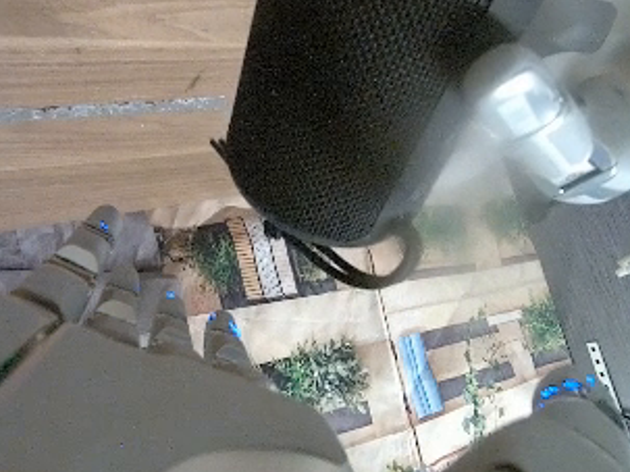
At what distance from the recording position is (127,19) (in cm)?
26.4

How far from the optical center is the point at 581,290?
225.1 cm

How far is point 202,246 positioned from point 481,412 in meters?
0.539

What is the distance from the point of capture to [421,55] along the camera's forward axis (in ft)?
0.424

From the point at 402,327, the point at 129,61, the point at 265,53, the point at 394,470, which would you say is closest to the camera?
the point at 265,53

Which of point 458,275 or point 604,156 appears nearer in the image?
point 604,156

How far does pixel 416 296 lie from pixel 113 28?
66.0cm

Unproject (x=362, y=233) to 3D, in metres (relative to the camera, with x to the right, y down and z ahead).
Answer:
(0.015, -0.001, 0.161)

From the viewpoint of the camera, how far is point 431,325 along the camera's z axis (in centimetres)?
82.0

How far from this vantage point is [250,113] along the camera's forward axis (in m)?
0.158

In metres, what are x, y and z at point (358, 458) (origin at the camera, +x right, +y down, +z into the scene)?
(0.055, 0.287, 0.663)

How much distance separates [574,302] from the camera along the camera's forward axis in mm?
2284

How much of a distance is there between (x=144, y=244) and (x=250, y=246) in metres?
0.153

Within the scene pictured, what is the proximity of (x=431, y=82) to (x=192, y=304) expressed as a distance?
1.651 feet

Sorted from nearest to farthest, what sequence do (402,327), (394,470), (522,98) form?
(522,98) → (394,470) → (402,327)

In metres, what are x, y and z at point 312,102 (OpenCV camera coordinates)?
(-0.002, -0.037, 0.144)

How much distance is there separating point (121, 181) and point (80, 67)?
8.26 inches

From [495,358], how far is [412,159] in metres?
0.839

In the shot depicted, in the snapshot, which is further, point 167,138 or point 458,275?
point 458,275

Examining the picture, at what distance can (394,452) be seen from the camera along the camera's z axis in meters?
0.697

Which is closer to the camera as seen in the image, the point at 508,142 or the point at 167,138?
the point at 508,142

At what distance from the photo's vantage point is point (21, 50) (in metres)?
0.251

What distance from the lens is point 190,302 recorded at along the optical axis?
582 millimetres
